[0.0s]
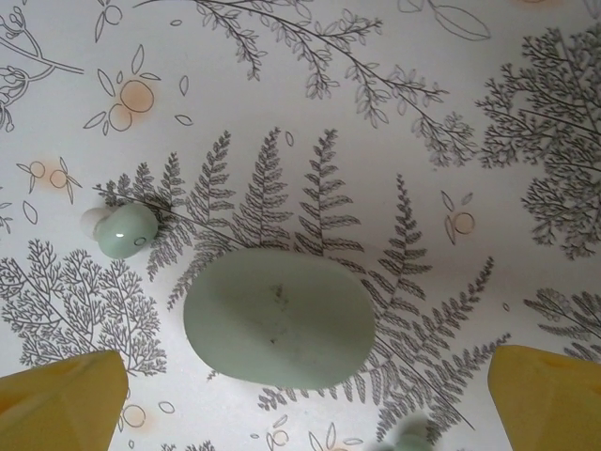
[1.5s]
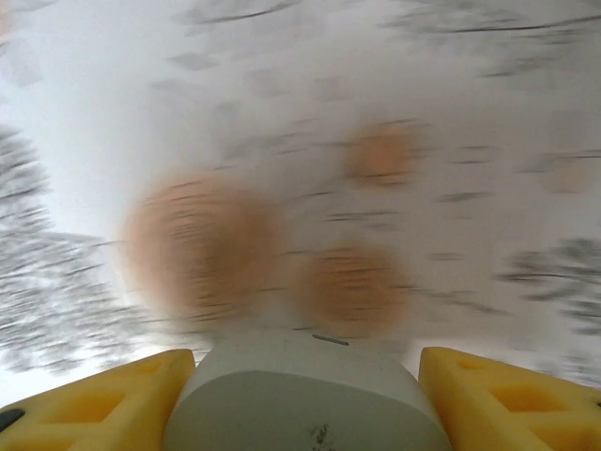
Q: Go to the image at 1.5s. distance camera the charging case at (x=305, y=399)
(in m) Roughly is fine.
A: 0.07
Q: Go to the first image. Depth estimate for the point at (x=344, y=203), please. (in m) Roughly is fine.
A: 0.13
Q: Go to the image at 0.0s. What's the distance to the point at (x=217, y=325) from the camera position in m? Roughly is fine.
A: 0.12
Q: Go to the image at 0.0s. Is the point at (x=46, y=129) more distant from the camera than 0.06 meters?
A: Yes
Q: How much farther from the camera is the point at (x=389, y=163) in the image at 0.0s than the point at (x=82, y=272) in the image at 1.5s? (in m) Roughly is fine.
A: 0.03
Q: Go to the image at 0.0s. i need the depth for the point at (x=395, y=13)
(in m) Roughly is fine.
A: 0.13
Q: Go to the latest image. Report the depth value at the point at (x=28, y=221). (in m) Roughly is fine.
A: 0.10
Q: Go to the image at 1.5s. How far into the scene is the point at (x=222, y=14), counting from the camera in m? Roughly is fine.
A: 0.09
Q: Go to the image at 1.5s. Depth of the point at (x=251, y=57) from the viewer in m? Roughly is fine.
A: 0.09
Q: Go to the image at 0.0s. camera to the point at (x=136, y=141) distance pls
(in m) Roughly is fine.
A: 0.13
